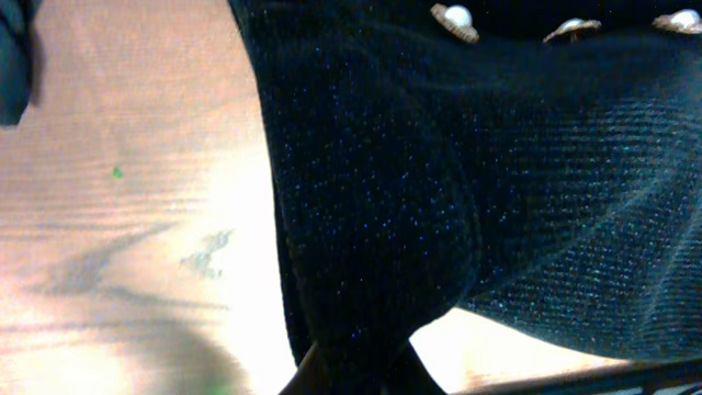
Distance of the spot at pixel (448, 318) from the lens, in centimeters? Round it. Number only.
31
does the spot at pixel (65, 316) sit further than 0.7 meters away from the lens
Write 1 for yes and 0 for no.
0
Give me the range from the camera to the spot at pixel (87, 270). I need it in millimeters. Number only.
269
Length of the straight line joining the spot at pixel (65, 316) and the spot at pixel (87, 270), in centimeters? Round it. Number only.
5
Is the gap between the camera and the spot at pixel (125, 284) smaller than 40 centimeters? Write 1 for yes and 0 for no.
1
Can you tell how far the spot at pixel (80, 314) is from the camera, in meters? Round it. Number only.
0.28
